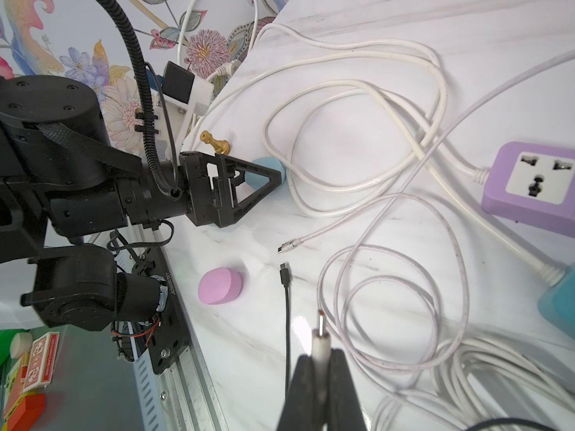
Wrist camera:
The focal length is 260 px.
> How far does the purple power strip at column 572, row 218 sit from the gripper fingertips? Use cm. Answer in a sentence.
The distance separating the purple power strip at column 572, row 218 from the fingertips is 20.1 cm.
